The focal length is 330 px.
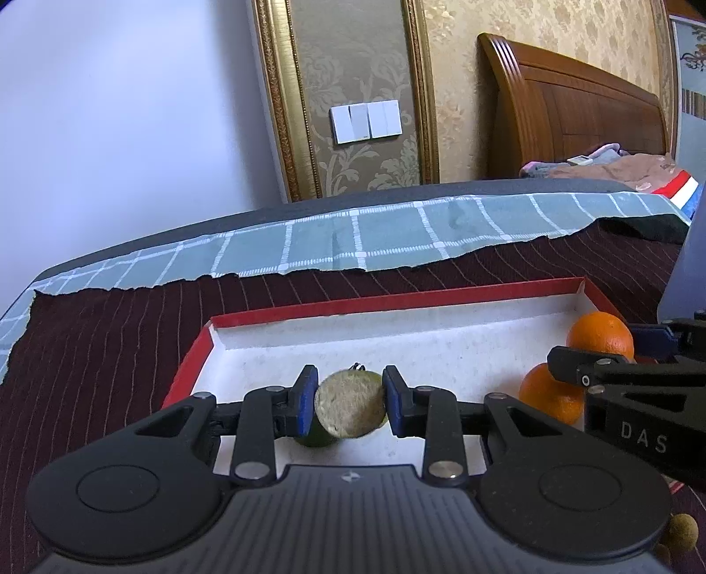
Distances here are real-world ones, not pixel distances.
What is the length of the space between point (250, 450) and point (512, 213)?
17.70 inches

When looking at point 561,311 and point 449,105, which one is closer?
point 561,311

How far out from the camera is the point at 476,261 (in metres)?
0.318

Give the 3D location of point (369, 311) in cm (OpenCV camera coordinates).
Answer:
(1.5, 1.3, 24.3)

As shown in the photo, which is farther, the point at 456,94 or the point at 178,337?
the point at 456,94

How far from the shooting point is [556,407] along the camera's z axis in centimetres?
14.9

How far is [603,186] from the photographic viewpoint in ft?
1.545

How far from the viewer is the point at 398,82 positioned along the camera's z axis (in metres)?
0.682

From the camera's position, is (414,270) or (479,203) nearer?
(414,270)

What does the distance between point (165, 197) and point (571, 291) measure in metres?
0.838

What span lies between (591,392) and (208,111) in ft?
2.749

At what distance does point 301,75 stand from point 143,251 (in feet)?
1.594

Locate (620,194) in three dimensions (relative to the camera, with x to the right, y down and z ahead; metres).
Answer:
(0.499, -0.183, 0.436)

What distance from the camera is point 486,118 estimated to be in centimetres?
86.3

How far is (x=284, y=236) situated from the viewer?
1.413 feet

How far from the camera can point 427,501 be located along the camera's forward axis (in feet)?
0.166

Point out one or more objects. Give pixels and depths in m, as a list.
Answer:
- red tray (397, 304): 0.241 m
- tan fruit (350, 404): 0.129 m

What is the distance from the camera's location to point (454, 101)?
80.5cm
